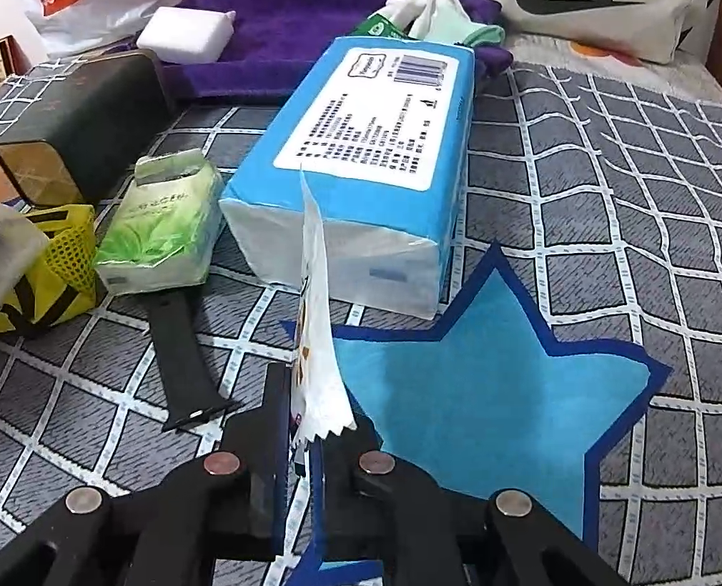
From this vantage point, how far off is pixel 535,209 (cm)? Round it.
23cm
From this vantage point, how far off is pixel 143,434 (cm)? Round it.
16cm
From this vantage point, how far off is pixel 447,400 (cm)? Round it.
17cm
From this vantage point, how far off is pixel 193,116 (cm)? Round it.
30cm
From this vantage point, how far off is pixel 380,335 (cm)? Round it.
19cm
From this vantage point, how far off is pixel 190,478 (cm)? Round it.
7cm
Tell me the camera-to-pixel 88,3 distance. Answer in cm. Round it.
36cm
